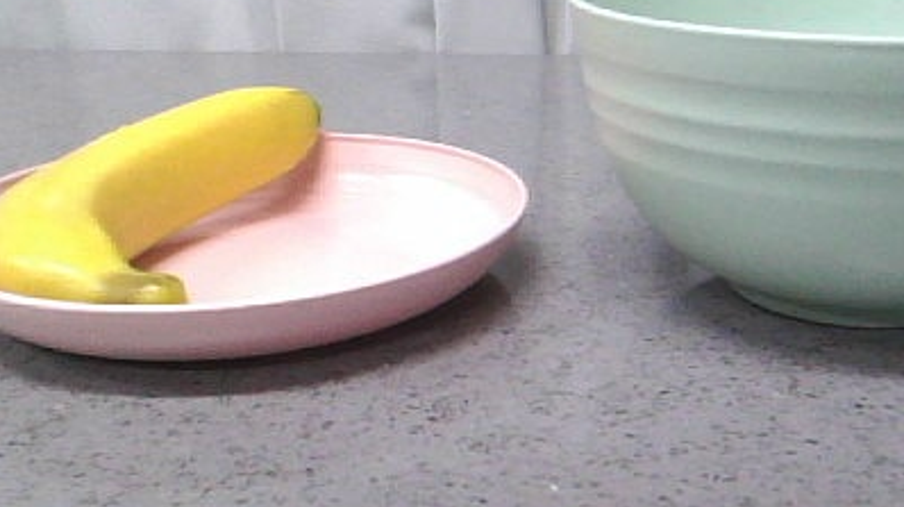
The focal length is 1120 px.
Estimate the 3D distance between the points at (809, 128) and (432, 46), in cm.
60.5
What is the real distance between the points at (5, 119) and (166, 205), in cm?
56.6
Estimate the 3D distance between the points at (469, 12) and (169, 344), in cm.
58.0
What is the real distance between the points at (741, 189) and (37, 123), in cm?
73.7
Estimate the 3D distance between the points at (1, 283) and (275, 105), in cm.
15.4
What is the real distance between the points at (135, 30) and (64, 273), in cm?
60.6
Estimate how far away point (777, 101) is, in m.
0.28
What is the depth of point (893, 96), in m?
0.27
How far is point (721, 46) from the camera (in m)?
0.28
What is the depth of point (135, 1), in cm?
83.1
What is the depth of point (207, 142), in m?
0.41
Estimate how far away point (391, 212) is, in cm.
45.5
